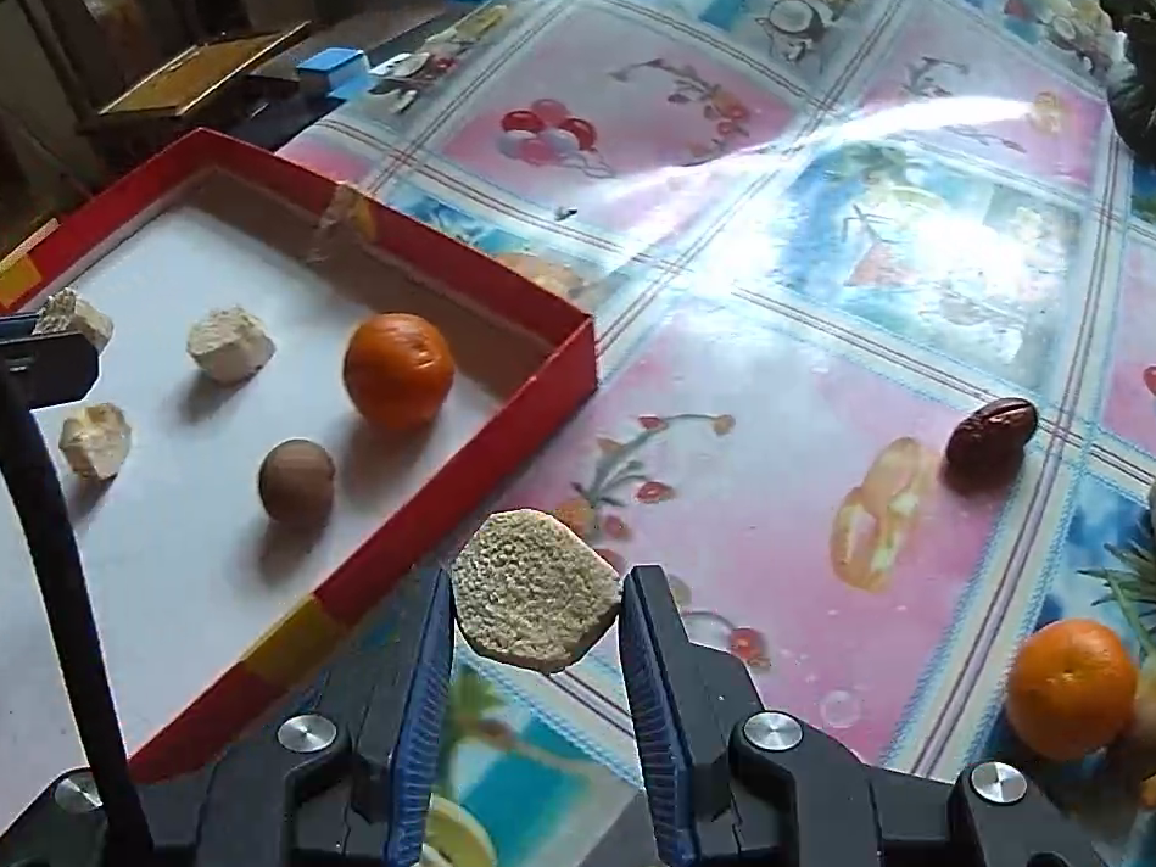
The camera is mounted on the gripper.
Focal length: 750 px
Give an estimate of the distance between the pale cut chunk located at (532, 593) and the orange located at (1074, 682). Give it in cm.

approximately 12 cm

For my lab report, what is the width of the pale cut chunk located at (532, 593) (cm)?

approximately 3 cm

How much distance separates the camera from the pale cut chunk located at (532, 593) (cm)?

approximately 12 cm

